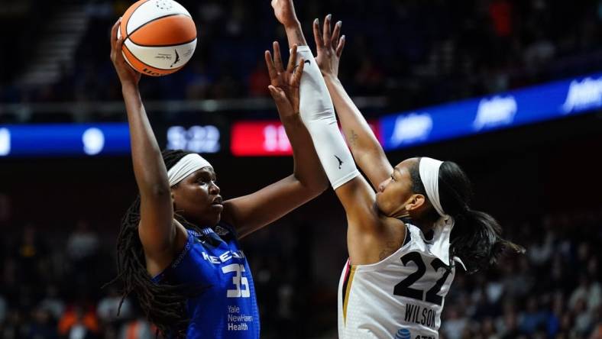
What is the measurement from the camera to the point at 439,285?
147 inches

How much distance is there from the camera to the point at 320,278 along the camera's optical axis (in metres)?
17.9

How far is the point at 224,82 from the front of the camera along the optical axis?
607 inches

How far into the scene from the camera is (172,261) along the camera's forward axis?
3641 mm

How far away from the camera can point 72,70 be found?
17312mm

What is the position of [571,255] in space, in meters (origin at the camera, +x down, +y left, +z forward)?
(1.09, -3.41, 11.77)

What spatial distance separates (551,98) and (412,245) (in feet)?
30.8

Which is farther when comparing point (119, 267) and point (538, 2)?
point (538, 2)

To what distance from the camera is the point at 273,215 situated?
14.2ft

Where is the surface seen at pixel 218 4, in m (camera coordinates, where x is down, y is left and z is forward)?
(-3.23, 1.61, 18.27)

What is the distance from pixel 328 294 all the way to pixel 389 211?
1359 cm

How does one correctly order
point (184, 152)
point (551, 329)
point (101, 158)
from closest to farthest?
1. point (184, 152)
2. point (551, 329)
3. point (101, 158)

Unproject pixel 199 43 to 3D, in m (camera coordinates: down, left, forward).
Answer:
(-2.25, 1.83, 16.67)

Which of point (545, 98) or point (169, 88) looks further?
point (169, 88)

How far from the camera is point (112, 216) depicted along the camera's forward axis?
60.8 ft

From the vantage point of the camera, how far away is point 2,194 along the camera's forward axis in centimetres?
1830

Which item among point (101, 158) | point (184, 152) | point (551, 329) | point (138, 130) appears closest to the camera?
point (138, 130)

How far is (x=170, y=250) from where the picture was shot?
11.7 feet

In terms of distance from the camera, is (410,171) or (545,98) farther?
(545,98)

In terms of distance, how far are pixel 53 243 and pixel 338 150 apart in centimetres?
1565

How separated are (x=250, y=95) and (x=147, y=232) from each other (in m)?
12.0

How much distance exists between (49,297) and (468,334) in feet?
24.2

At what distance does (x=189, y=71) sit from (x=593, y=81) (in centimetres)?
742
